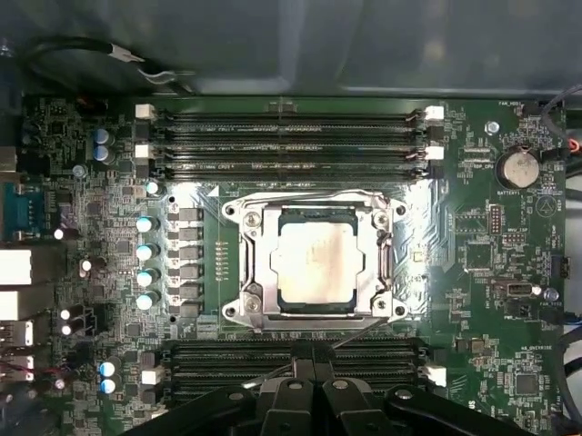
### Any idea how far the metal-framed socket at column 245, row 263 is from the spot at pixel column 317, row 125?
1: 51 centimeters
2: 9 centimeters
3: 16 centimeters
4: 28 centimeters
2: 9 centimeters

### The green motherboard at column 473, row 237 — depth?
1: 20 centimeters
2: 11 centimeters
3: 6 centimeters
4: 39 centimeters
1: 20 centimeters

### How far away does the cpu at column 317, row 263 sit from the point where this was shot?
1: 19 centimeters
2: 33 centimeters
3: 11 centimeters
1: 19 centimeters

### Of the spot at pixel column 100, row 26 and the spot at pixel column 330, row 304, which one is farther from the camera?
1: the spot at pixel column 330, row 304
2: the spot at pixel column 100, row 26
1: the spot at pixel column 330, row 304

### Where along the depth axis is the metal-framed socket at column 245, row 263, counting from the camera?
1: 12 centimeters
2: 7 centimeters
3: 20 centimeters
3: 20 centimeters

### Let me know the depth of the spot at pixel column 219, row 213.
1: 20 centimeters
2: 60 centimeters
3: 35 centimeters
1: 20 centimeters

### How far is the green motherboard at column 473, row 237 from the spot at pixel column 330, row 304?
1: 9 centimeters
2: 6 centimeters
3: 4 centimeters
1: 9 centimeters

